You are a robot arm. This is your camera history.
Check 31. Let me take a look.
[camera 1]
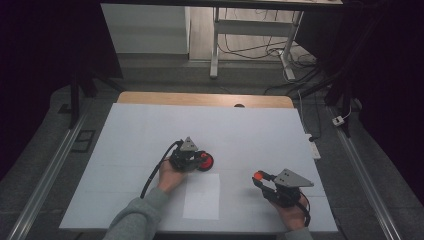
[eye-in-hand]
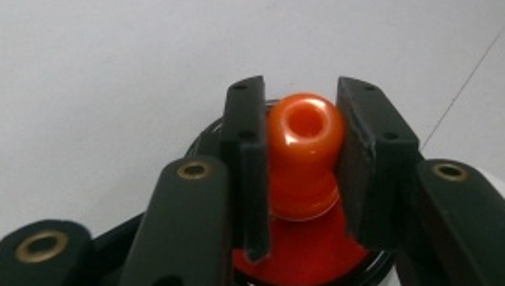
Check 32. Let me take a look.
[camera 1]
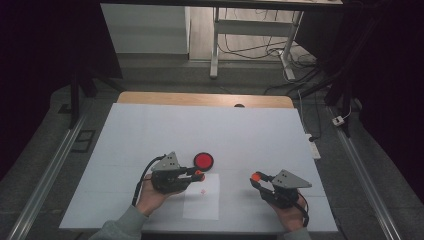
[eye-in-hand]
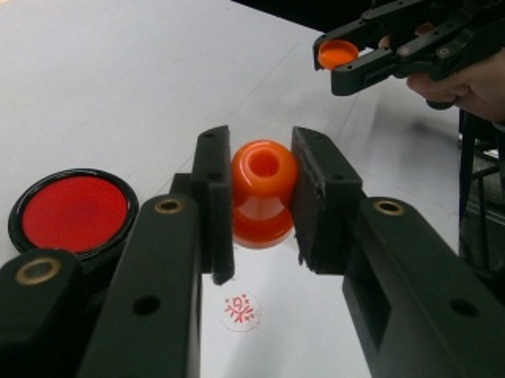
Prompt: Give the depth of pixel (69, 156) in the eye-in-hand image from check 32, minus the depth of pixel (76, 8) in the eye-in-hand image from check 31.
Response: 5.9 centimeters

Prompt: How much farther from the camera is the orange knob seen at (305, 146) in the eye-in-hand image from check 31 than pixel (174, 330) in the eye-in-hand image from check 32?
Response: 4.8 centimeters

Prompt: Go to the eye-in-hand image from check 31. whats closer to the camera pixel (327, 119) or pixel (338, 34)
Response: pixel (327, 119)

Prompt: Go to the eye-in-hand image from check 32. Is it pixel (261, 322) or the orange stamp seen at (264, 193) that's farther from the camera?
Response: pixel (261, 322)

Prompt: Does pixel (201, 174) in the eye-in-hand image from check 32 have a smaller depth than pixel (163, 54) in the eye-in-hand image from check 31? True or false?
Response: true

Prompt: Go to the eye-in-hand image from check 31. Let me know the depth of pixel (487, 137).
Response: 14.3 centimeters

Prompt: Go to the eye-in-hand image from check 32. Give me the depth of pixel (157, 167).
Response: 24.1 centimeters

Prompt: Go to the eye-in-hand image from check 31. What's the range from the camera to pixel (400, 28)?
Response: 17.3 centimeters

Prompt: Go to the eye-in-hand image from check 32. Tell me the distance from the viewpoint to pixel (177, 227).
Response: 6.6 centimeters

